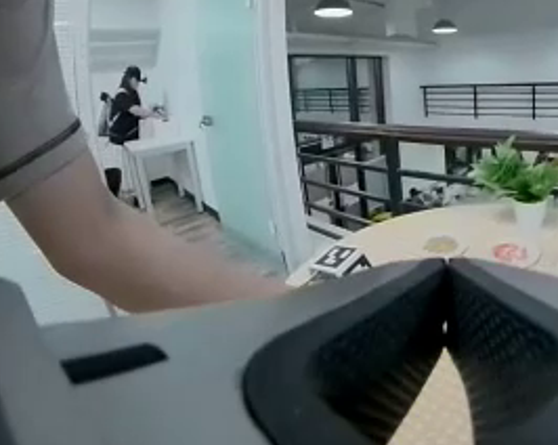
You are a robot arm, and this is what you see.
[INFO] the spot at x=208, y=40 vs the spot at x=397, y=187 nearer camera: The spot at x=397, y=187
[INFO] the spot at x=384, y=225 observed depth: 1.1 m
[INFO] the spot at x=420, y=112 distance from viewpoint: 7.4 m
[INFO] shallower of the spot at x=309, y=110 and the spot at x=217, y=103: The spot at x=217, y=103
